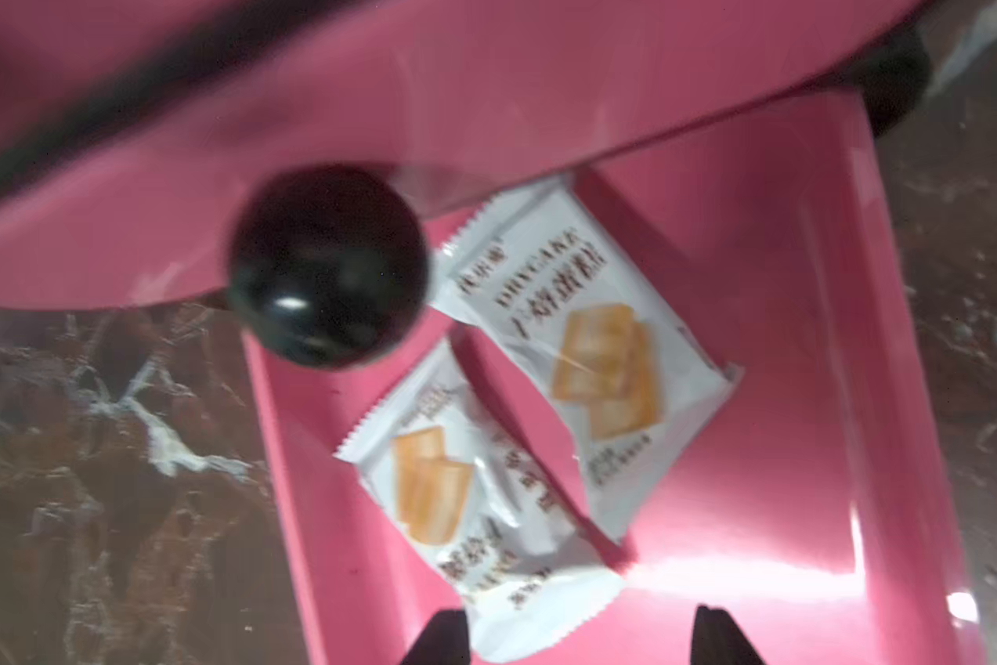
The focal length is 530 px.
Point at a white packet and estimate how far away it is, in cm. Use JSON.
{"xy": [461, 489], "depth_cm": 15.2}
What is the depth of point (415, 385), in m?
0.163
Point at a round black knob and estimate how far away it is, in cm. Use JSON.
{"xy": [331, 245], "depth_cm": 7.5}
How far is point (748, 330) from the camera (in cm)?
14.7
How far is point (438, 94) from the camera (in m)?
0.066
